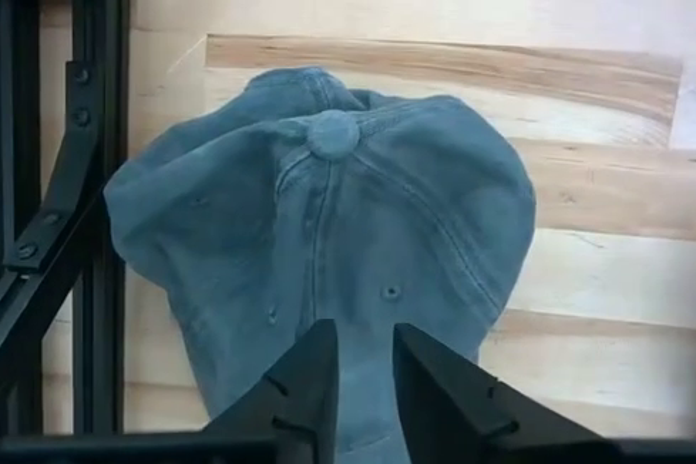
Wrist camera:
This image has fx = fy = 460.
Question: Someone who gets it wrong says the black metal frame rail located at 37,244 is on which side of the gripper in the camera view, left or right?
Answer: right

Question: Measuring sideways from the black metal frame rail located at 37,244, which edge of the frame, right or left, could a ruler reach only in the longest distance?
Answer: right

